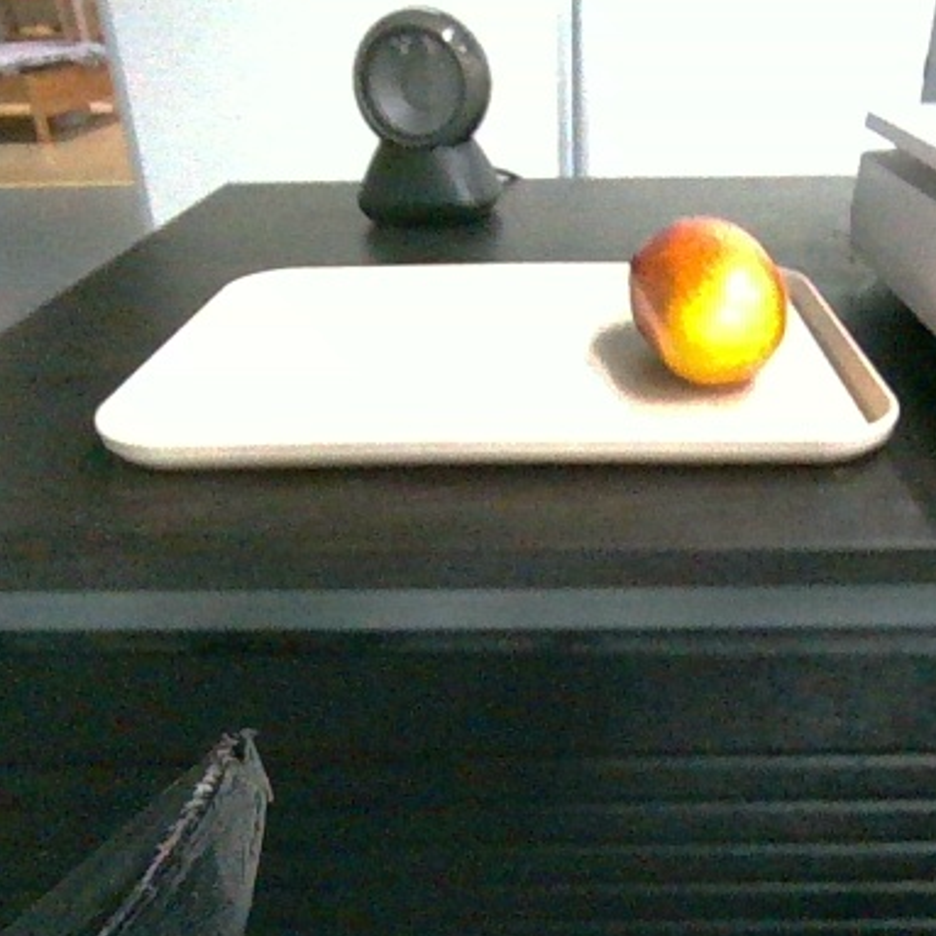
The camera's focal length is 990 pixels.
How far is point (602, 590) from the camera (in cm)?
32.7
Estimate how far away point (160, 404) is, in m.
0.403
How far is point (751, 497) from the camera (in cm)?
33.9
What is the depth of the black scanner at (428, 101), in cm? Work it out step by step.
True span ≈ 13.8 cm
Endpoints: (423, 7), (436, 222)
Span in pixels = √((436 - 423)² + (222 - 7)²) = 215 px
Distance = focal length · true span / span in pixels = 990 · 13.8 / 215 = 63.5 cm
